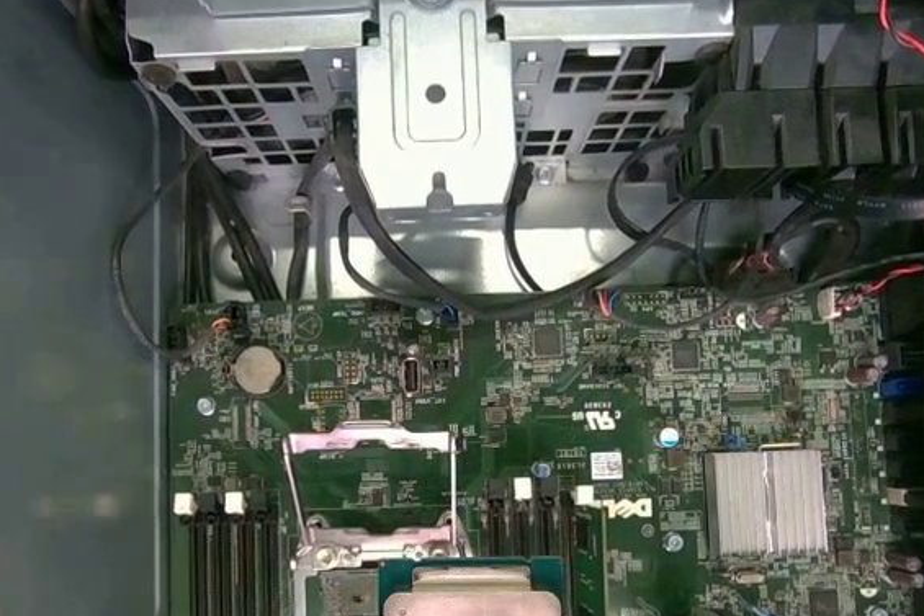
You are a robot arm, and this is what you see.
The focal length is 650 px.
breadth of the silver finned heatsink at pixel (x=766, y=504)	5 centimetres.
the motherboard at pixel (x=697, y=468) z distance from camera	27 centimetres.
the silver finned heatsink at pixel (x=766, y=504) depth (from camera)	26 centimetres.
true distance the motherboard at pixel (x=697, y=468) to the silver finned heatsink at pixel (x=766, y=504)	3 centimetres.
